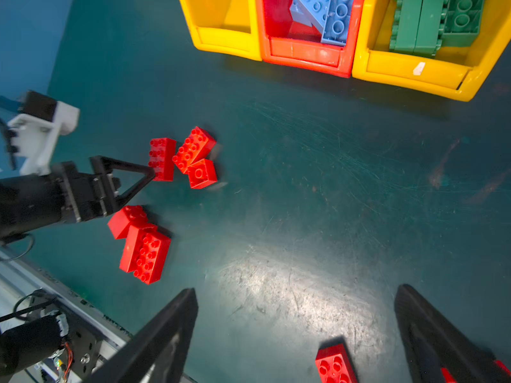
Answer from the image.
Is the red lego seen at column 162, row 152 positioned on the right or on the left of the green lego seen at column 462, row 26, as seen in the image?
left
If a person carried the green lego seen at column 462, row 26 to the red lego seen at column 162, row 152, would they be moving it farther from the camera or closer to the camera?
farther
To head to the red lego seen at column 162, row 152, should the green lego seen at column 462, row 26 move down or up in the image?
down
